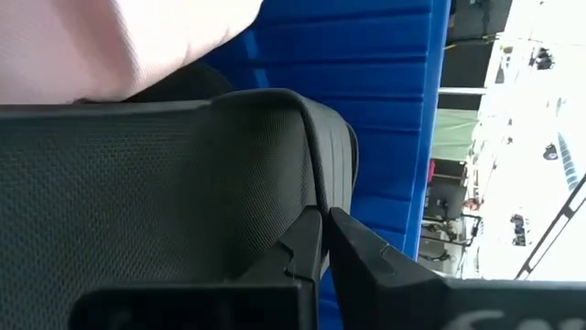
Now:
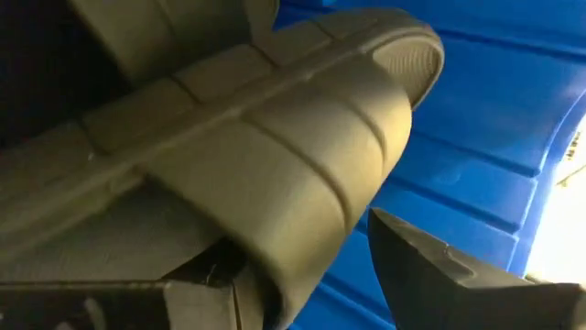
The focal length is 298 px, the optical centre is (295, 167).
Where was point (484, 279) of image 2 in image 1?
on the gripper
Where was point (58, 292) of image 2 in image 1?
on the gripper
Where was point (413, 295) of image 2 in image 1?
on the gripper
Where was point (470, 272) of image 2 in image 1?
on the gripper
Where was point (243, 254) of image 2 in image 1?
on the gripper
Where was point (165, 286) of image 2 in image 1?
on the gripper
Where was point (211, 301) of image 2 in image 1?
on the gripper
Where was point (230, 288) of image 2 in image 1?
on the gripper
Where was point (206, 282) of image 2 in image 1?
on the gripper
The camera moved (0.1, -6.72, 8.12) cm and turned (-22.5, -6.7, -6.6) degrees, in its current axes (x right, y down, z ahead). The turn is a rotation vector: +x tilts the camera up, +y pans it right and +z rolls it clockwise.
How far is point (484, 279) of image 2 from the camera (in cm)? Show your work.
Match in image 1: it moves with the camera, so can't triangulate
Depth by eye ≈ 5.8 cm
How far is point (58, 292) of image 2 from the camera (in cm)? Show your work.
Match in image 1: it moves with the camera, so can't triangulate
Depth by eye ≈ 3.4 cm
